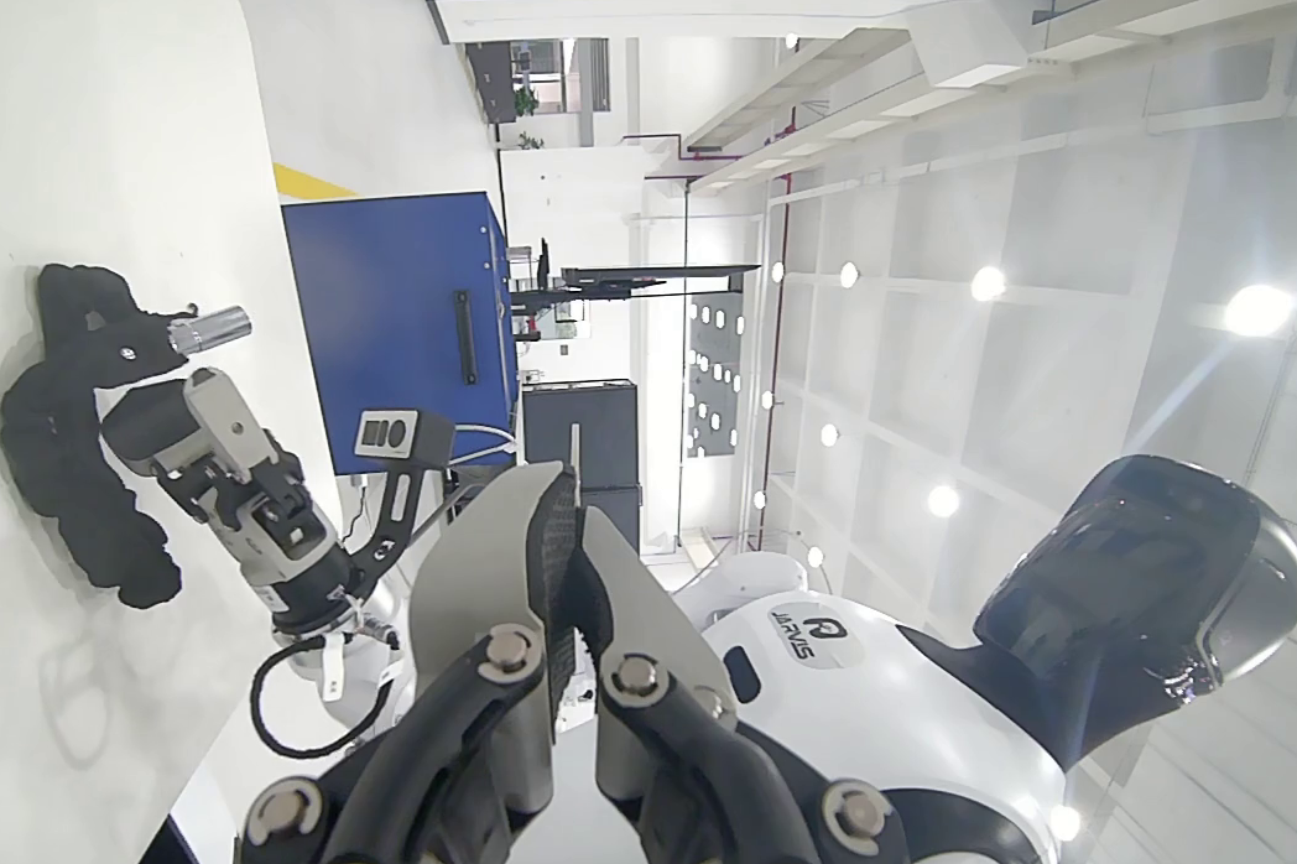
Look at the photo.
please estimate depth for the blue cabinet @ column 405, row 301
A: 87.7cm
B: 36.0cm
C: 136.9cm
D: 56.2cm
A
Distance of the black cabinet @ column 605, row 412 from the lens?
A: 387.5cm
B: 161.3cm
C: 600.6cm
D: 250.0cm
A
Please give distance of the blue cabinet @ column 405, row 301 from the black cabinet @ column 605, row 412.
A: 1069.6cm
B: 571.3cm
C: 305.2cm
C
